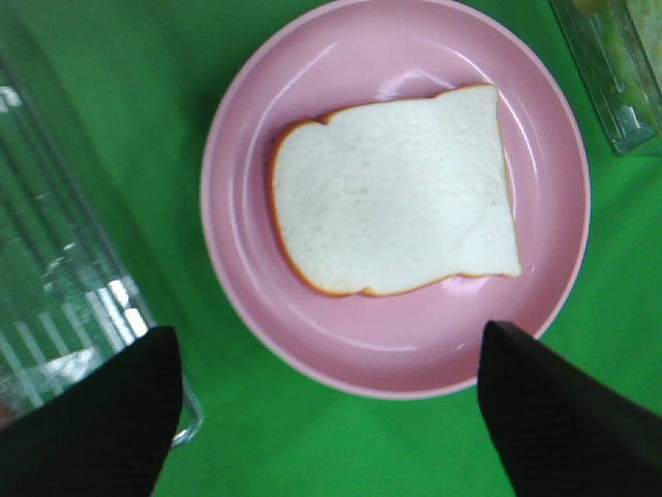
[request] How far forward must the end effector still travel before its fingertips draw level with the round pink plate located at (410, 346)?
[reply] 142 mm.
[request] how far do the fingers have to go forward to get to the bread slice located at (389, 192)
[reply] 149 mm.
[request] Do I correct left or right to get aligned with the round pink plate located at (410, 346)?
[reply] Right.
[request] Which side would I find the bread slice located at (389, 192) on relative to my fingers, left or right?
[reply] Right.
